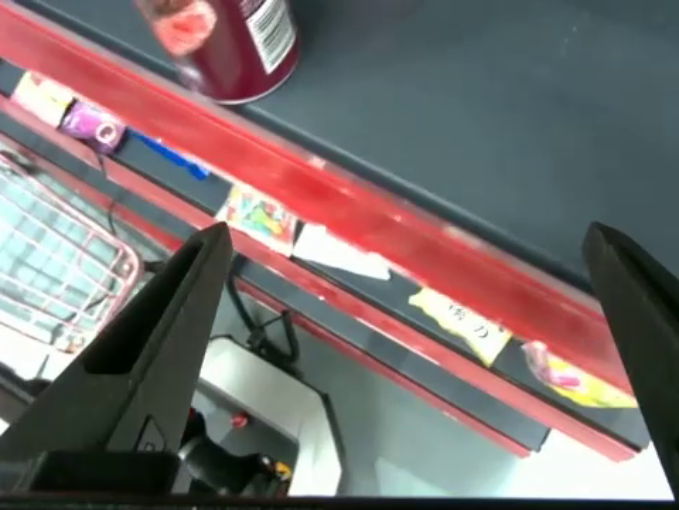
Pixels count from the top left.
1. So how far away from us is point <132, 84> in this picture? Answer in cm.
26.3 centimetres
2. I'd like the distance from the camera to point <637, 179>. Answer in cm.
20.3 centimetres
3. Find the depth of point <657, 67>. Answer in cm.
21.9 centimetres
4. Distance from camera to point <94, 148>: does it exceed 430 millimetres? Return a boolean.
true
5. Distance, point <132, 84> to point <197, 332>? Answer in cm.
21.0 centimetres
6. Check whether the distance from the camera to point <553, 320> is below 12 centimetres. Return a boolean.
false
